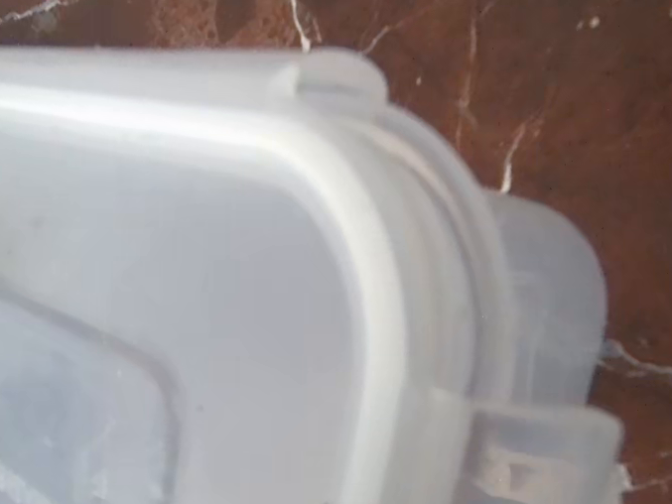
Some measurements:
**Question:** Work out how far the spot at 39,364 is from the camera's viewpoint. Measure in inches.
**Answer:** 3.8 inches.

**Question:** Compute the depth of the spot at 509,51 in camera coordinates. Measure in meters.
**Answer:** 0.139 meters.

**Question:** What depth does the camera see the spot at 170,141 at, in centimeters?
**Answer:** 7.9 centimeters.

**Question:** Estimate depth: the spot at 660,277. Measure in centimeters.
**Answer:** 12.0 centimeters.

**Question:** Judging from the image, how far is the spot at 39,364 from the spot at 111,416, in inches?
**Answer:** 0.8 inches.

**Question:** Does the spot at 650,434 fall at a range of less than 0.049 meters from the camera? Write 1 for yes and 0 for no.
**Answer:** 0

